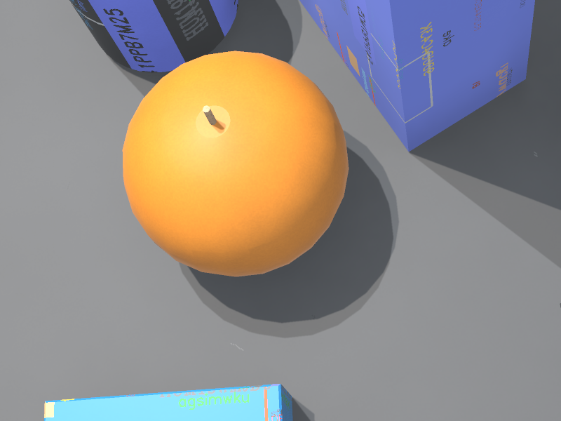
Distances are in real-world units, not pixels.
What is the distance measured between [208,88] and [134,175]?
1.61 inches

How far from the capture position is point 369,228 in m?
0.422

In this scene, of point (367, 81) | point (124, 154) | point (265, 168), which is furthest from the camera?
point (367, 81)

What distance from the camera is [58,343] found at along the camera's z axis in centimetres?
42.7

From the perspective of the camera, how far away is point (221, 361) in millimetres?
414

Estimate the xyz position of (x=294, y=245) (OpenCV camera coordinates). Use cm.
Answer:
(0.5, 1.2, 37.8)

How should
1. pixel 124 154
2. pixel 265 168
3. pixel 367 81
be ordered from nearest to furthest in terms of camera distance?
pixel 265 168 < pixel 124 154 < pixel 367 81

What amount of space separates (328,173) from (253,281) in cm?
7.0

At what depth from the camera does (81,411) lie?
388 millimetres

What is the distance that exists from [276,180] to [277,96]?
0.030 meters

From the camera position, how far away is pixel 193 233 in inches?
14.47

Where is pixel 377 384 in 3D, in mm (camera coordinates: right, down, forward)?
(37, 66, 401)

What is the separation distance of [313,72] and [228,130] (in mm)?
100

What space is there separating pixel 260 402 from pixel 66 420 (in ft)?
0.236

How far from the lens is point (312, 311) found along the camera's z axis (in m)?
0.414

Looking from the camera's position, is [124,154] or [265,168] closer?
[265,168]

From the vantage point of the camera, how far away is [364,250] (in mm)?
419

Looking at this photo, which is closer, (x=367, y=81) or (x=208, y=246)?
(x=208, y=246)

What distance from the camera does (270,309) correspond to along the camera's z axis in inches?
16.44

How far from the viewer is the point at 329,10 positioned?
412 mm

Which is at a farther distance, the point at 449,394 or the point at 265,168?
the point at 449,394

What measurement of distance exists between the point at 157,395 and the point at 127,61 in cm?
14.7

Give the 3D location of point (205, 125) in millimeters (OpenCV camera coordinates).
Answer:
(-25, -29, 362)
